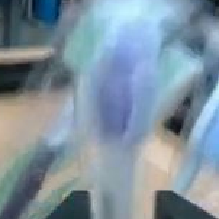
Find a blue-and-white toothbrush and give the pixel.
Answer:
(111,99)

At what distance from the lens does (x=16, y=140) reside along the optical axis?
17.94 inches

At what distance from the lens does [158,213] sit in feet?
0.328

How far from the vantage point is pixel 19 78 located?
58.0 centimetres

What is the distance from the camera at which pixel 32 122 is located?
0.503 m

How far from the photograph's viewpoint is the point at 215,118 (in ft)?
0.508
